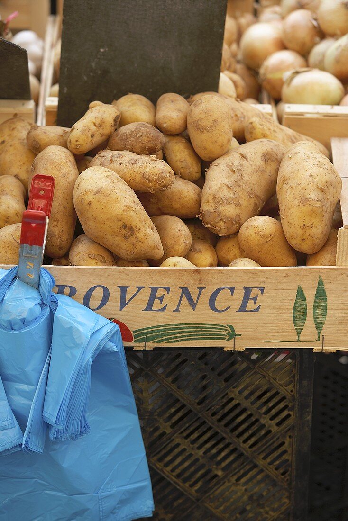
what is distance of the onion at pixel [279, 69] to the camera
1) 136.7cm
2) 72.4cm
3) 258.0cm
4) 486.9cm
1
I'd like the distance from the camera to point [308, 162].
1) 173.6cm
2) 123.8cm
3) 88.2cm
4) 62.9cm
3
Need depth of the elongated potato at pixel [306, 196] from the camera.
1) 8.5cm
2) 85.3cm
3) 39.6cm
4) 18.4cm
2
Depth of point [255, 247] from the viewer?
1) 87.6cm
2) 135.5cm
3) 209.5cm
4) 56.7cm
1
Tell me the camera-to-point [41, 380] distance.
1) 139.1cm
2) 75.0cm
2
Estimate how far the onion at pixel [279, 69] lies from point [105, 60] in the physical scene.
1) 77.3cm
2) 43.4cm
2
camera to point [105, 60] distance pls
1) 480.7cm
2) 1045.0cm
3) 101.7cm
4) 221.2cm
3
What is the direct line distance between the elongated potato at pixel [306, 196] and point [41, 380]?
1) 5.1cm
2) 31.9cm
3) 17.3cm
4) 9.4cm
2
